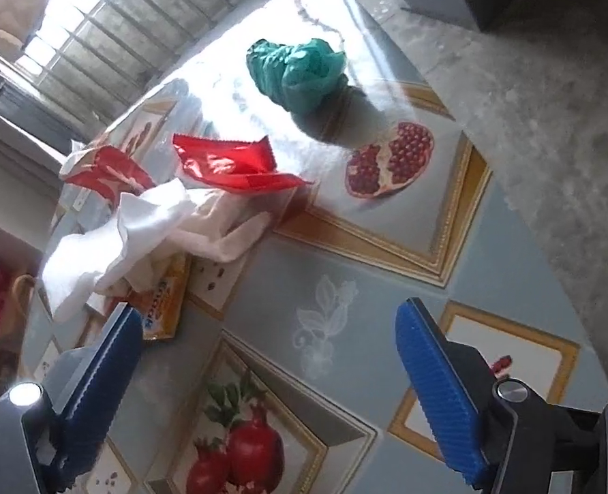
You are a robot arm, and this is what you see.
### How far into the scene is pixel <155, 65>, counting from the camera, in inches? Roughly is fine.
It's 86 inches away.

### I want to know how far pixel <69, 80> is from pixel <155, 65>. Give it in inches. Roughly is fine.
It's about 22 inches.

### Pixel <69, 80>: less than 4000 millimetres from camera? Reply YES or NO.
YES

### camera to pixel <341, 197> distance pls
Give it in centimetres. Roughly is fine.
25 centimetres.

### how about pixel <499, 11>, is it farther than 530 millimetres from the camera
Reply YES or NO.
YES

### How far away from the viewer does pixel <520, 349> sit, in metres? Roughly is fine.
Estimated at 0.15 metres.

